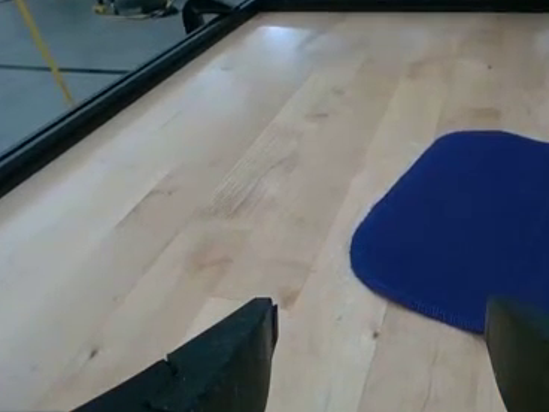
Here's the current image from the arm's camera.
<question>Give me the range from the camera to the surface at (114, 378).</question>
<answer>9.1 inches</answer>
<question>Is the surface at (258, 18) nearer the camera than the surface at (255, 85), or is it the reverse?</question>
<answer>the surface at (255, 85)</answer>
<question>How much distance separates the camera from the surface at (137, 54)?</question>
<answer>136.2 inches</answer>
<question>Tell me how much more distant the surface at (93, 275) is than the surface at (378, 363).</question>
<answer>3.2 inches</answer>
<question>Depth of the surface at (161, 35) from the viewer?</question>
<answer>149.0 inches</answer>
